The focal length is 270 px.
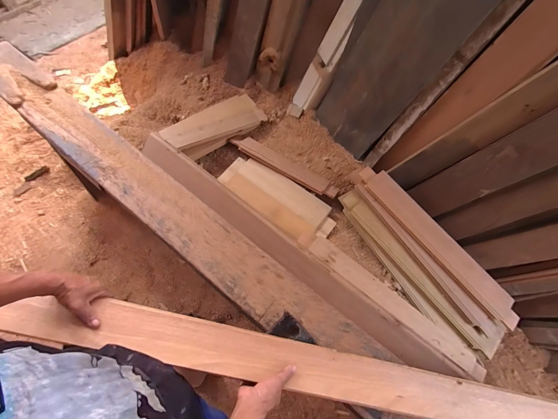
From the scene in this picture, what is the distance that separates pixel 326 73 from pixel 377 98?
0.862ft

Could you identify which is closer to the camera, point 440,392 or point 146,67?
point 440,392

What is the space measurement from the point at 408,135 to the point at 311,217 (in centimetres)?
45.9

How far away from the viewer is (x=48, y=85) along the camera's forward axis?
1.109m

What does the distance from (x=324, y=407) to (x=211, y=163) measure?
1.174m

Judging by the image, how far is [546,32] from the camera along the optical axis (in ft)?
2.092

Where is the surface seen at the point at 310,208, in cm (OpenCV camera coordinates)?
(12.6, -0.2, 106.5)

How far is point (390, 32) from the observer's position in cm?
82.4

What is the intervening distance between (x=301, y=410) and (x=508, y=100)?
4.439 ft

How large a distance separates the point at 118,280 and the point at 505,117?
171.8cm

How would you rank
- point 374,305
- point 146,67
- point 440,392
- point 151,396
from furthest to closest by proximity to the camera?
point 146,67, point 374,305, point 440,392, point 151,396

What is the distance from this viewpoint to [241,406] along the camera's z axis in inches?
20.73

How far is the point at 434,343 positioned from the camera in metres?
0.853

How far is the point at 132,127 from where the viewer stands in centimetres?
123.9

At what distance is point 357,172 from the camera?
105.0cm

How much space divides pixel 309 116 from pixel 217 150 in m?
0.434

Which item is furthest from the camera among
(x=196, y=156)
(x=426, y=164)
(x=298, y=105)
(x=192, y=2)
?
(x=192, y=2)

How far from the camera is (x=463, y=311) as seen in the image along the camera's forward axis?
0.906 metres

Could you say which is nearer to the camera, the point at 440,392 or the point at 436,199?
the point at 440,392

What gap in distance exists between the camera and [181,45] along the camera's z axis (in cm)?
157.3

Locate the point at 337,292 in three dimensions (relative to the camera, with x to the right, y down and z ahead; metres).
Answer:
(0.186, 0.264, 0.858)

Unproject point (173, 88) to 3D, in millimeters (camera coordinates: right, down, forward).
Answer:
(-581, -663, 1479)

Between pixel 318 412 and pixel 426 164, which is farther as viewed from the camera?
pixel 318 412
